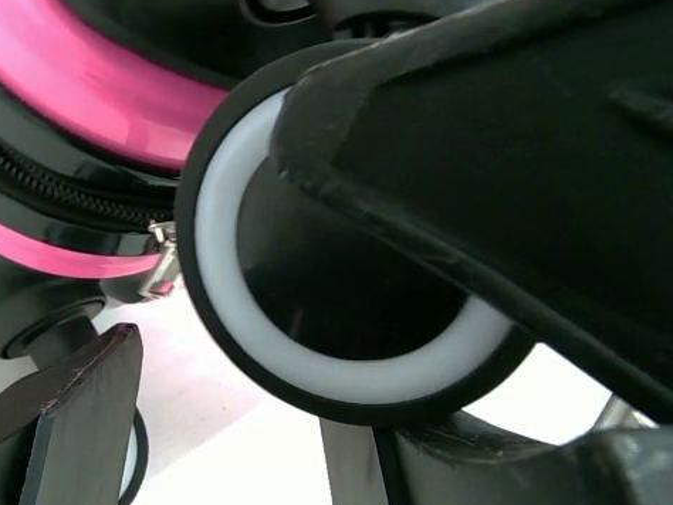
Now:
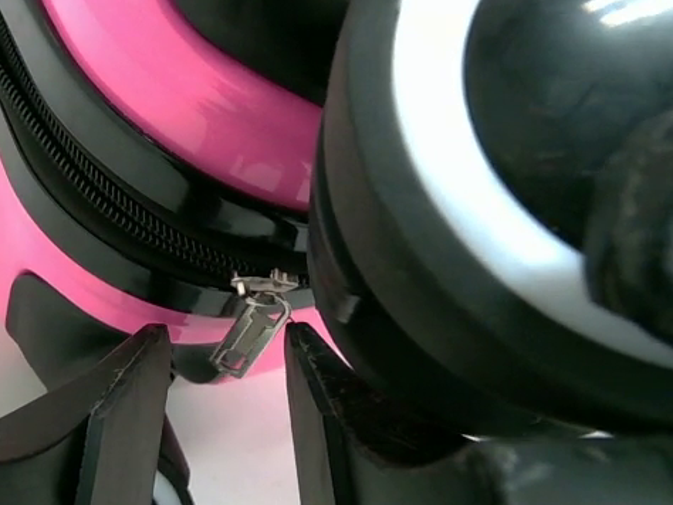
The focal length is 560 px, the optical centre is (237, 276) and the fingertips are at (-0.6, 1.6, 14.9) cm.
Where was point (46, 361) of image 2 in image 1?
out of view
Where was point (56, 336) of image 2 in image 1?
out of view
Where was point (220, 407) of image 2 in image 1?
[150, 319]
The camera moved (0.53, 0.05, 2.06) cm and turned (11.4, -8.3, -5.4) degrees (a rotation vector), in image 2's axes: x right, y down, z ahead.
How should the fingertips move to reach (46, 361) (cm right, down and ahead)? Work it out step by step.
Same point in image 1: out of view, so can't triangulate
Depth by eye ≈ 18.7 cm
Right of the camera = (x - centre x) × depth / focal length = (46 - 237) × 18.7 / 560 = -6.4 cm
Down from the camera = (y - centre y) × depth / focal length = (361 - 276) × 18.7 / 560 = 2.8 cm
From the fingertips = (right, down, depth) - fingertips = (-6.4, 2.8, 18.7) - (-0.6, 1.6, 14.9) = (-5.8, 1.2, 3.8) cm
Between the fingers? no
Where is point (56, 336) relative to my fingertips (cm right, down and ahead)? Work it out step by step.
Same point in image 1: out of view, so can't triangulate
Depth by eye ≈ 17.9 cm
Right of the camera = (x - centre x) × depth / focal length = (56 - 237) × 17.9 / 560 = -5.8 cm
Down from the camera = (y - centre y) × depth / focal length = (336 - 276) × 17.9 / 560 = 1.9 cm
From the fingertips = (right, down, depth) - fingertips = (-5.8, 1.9, 17.9) - (-0.6, 1.6, 14.9) = (-5.2, 0.3, 3.0) cm
Between the fingers? no
